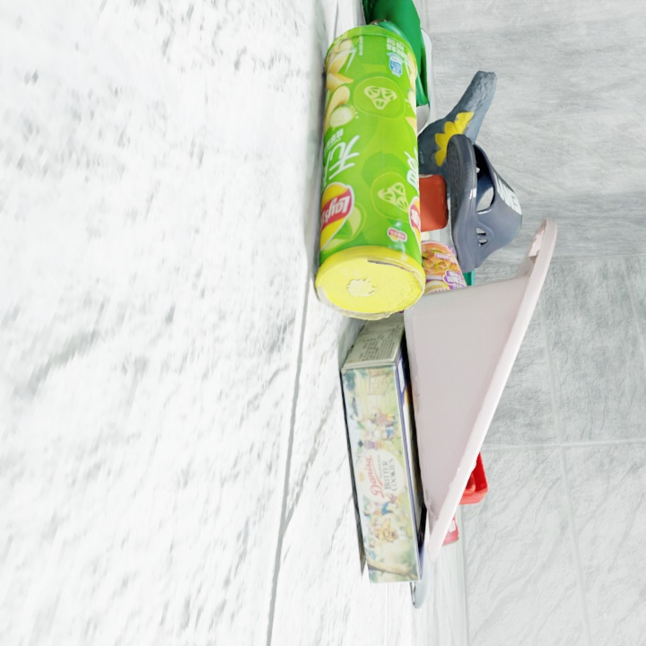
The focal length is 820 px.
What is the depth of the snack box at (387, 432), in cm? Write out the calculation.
Edges: (368, 322), (397, 582)
Physical size across the view ≈ 22.5 cm
Apparent size = √((397 − 368)² + (582 − 322)²) = 262 px
Distance = focal length × physical size / apparent size = 820 × 22.5 / 262 = 70.4 cm
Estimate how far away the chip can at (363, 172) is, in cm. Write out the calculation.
Edges: (370, 25), (370, 319)
Physical size across the view ≈ 20.9 cm
Apparent size = 319 − 25 = 294 px
Distance = focal length × physical size / apparent size = 820 × 20.9 / 294 = 58.3 cm
